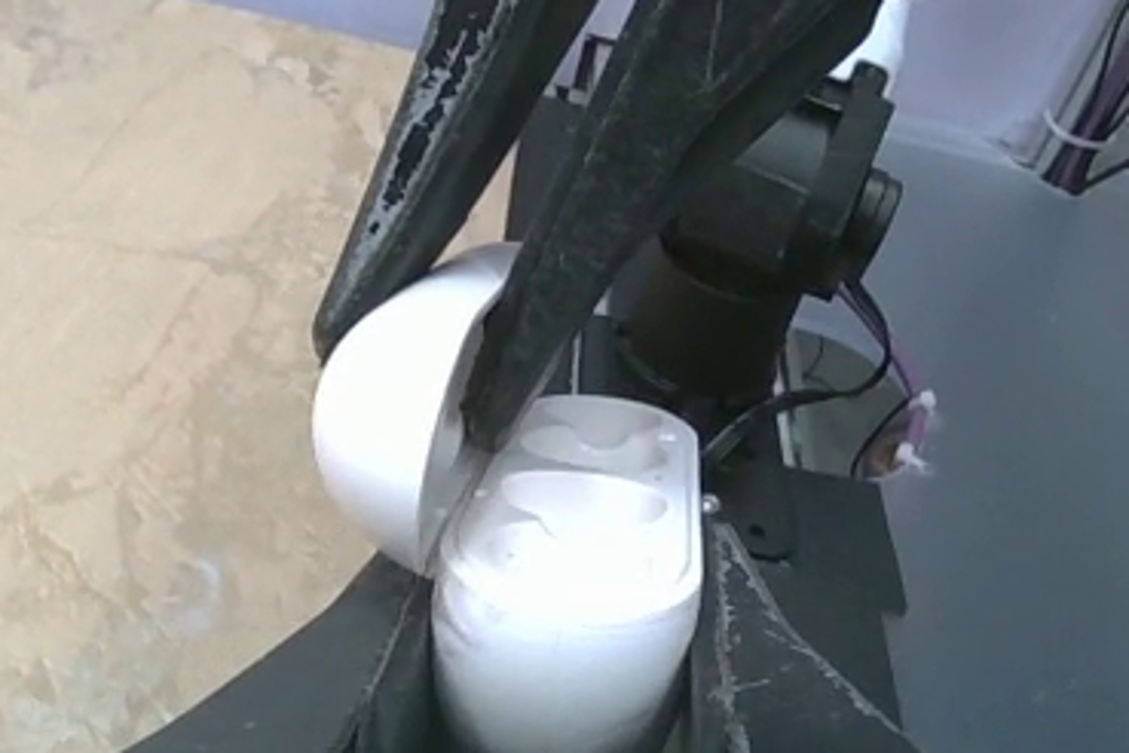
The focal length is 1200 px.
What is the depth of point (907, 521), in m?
0.471
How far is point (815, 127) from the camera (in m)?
0.395
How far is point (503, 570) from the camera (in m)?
0.104
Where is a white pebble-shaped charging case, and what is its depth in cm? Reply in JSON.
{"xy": [561, 555], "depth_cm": 10.7}
